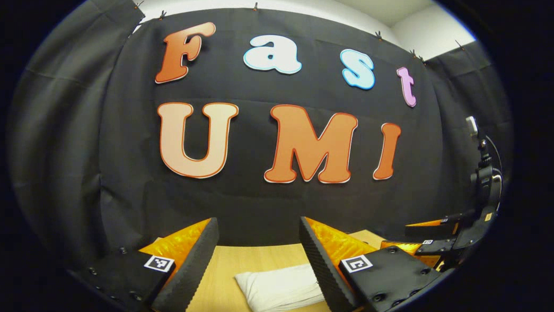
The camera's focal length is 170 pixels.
(1) If I'm looking through this camera, how far away is pixel (375, 100)?
Solution: 0.505 metres
(2) what is distance between pixel (181, 234) and pixel (282, 155)
Solution: 0.425 metres
(3) Give me the depth of pixel (282, 155).
Solution: 0.511 metres
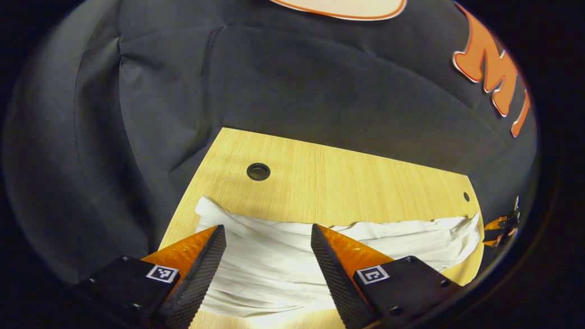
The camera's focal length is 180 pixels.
(4) If I'm looking through this camera, how far away is pixel (217, 172)?
Solution: 0.400 metres
(5) what is distance between the wooden table @ (359, 174) and the black cloth wall @ (269, 79)
Solution: 0.348 metres
(6) Give me the depth of the wooden table @ (359, 174).
Solution: 0.459 metres
